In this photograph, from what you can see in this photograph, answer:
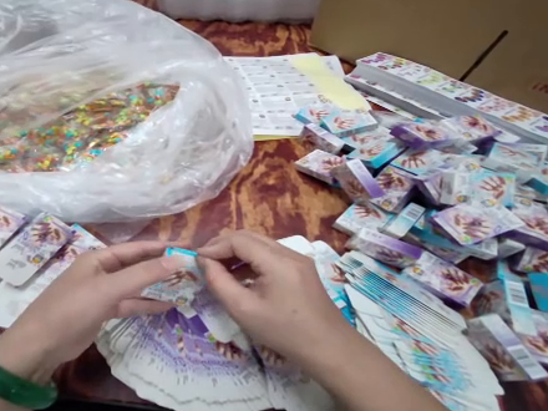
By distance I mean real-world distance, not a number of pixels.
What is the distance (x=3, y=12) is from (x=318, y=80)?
473mm

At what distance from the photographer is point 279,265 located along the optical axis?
267mm

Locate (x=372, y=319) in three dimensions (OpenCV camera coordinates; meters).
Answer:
(0.075, 0.122, 0.384)

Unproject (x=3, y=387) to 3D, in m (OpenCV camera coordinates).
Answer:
(-0.152, 0.139, 0.215)

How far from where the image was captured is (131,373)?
325 mm

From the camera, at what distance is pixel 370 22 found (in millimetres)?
624

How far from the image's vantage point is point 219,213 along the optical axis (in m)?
0.47

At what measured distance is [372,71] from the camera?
62.7cm

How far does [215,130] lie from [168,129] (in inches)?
2.37

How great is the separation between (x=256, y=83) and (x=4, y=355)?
1.835 ft

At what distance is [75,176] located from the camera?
15.16 inches

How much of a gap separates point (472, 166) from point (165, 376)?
0.38 meters

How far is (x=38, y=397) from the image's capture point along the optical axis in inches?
9.08

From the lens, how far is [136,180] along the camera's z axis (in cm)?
41.1

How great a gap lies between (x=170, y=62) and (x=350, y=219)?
31.1cm

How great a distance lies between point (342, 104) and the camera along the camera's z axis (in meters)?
0.59

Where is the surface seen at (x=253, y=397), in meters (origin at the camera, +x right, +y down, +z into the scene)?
(-0.020, 0.191, 0.339)

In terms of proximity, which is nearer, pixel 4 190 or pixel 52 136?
pixel 4 190

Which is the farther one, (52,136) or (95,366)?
(52,136)

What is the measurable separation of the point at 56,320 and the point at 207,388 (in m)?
0.16
